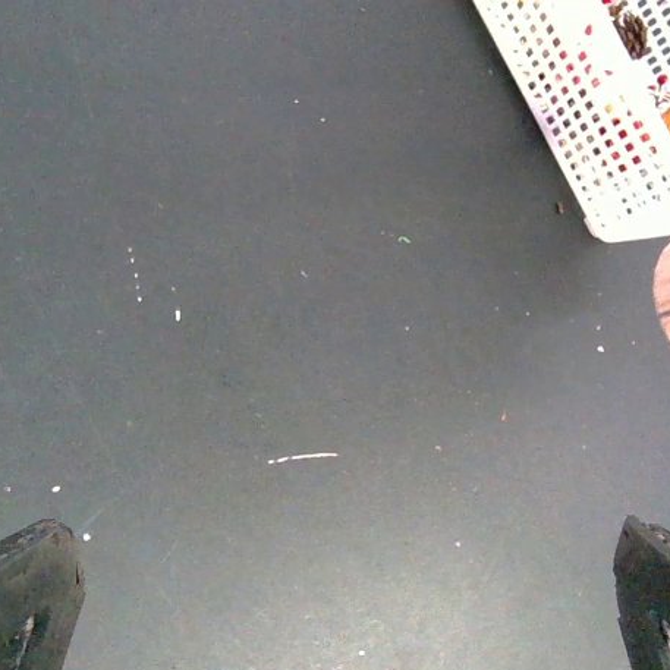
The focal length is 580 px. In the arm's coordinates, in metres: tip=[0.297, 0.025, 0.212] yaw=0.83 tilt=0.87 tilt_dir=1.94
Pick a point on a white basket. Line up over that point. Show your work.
White basket: at (637, 189)
Spot straight below the gripper: (148, 542)
Gap right in the image ≈ 0.316 m
Gap up in the image ≈ 0.254 m
Image right, in the arm's axes = (cos(yaw), sin(yaw)) = (cos(0.83), sin(0.83)) = (0.675, 0.738)
Image up, in the arm's axes = (-sin(yaw), cos(yaw)) = (-0.738, 0.675)
Move = gap right × image right + gap up × image up = 0.316 × (0.675, 0.738) + 0.254 × (-0.738, 0.675) = (0.026, 0.405) m
Goal = tip + move = (0.297, 0.025) + (0.026, 0.405) = (0.323, 0.430) m
Length of the move = √(0.026² + 0.405²) = 0.406 m
Lined up before the move (within 0.02 m)? 0.406 ≥ 0.02, so no
